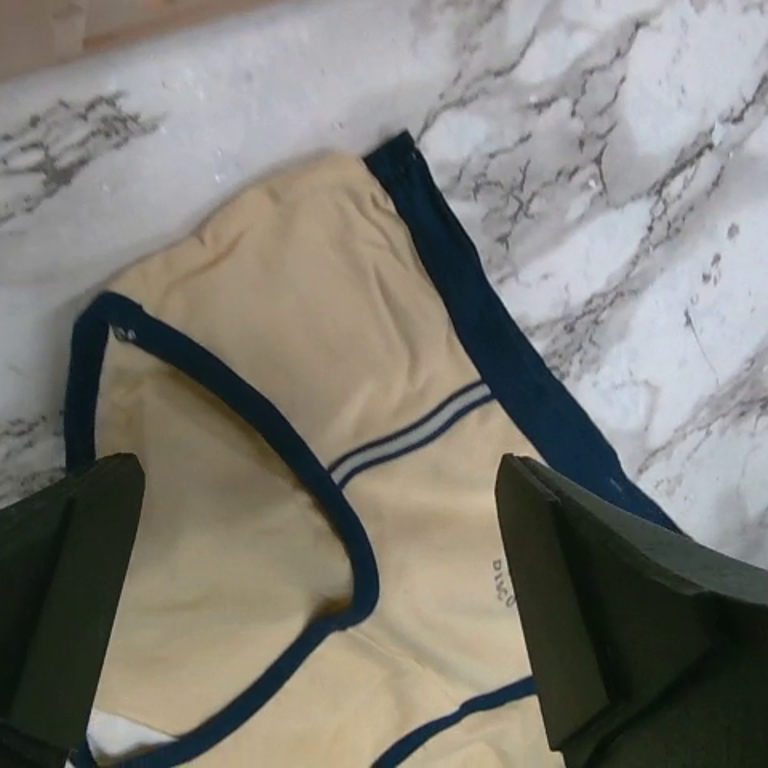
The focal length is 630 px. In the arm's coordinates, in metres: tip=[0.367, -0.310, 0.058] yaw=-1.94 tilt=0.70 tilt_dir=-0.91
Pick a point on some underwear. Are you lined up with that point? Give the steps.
Underwear: at (317, 376)
Where the gripper would land if lowered vertically: (276, 428)
Error right in the image ≈ 0.015 m
Error up in the image ≈ 0.011 m
Image right, in the arm's axes = (cos(yaw), sin(yaw)) = (cos(-1.94), sin(-1.94)) = (-0.361, -0.933)
Image up, in the arm's axes = (-sin(yaw), cos(yaw)) = (0.933, -0.361)
Move = error right × image right + error up × image up = 0.015 × (-0.361, -0.933) + 0.011 × (0.933, -0.361) = (0.005, -0.018) m
Target = tip + move = (0.367, -0.310) + (0.005, -0.018) = (0.372, -0.328) m
Length of the move = √(0.005² + (-0.018)²) = 0.019 m
Lined up (within 0.02 m)? 0.019 < 0.02, so yes
